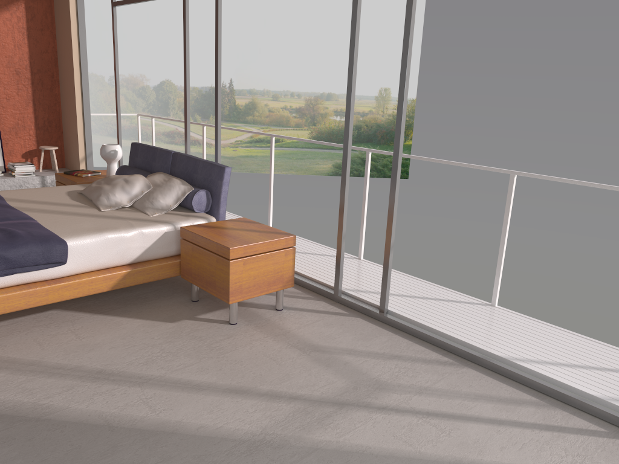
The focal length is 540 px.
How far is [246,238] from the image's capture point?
3627 mm

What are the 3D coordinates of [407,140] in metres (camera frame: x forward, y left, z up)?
(24.48, -4.49, 4.18)

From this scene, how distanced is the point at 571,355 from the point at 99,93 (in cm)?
2366

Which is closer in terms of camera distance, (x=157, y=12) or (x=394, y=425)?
(x=394, y=425)

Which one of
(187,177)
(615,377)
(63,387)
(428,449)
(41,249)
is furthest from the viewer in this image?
(187,177)

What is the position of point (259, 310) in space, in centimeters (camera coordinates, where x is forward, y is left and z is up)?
(388, 37, -57)

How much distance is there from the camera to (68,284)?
3425 mm

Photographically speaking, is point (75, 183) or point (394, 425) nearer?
point (394, 425)

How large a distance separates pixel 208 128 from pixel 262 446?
2259 centimetres

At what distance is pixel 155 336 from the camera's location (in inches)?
134

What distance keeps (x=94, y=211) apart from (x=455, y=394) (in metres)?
2.93

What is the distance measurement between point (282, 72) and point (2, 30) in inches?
681

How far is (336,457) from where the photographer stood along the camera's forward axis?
237 cm

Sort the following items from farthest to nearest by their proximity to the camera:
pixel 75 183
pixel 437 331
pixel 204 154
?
pixel 204 154
pixel 75 183
pixel 437 331

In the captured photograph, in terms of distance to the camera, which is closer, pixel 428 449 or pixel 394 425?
pixel 428 449

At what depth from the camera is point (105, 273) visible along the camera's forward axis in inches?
141

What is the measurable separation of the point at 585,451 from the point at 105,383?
2409 millimetres

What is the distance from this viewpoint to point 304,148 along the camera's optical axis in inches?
958

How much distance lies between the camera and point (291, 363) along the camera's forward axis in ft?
10.4

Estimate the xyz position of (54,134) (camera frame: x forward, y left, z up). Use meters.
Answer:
(7.61, 3.62, 1.39)

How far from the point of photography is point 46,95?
7.43 m

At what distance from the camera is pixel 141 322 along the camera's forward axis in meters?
3.60

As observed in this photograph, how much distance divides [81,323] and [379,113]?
862 inches
